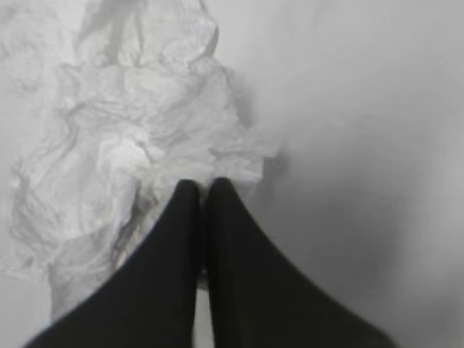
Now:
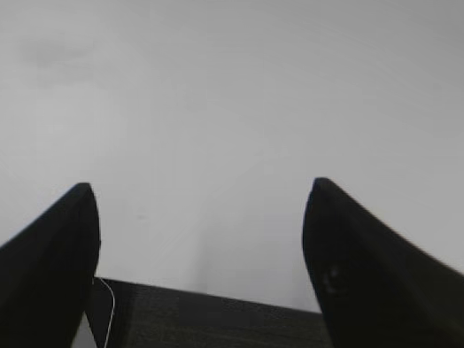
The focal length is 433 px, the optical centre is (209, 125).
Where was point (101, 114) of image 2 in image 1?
out of view
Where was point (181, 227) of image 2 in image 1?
out of view
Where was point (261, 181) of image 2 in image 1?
out of view
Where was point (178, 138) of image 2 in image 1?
out of view
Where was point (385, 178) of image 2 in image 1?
out of view
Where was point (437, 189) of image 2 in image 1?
out of view
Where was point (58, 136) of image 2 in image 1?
out of view
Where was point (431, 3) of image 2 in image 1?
out of view
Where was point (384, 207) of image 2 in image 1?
out of view
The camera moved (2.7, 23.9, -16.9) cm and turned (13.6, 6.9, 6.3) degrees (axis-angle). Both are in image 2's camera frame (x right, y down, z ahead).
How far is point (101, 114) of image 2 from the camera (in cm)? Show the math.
Match in image 1: out of view, so can't triangulate
Depth by eye ≈ 29.1 cm
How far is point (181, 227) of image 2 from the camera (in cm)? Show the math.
Match in image 1: out of view, so can't triangulate
Depth by eye ≈ 28.1 cm
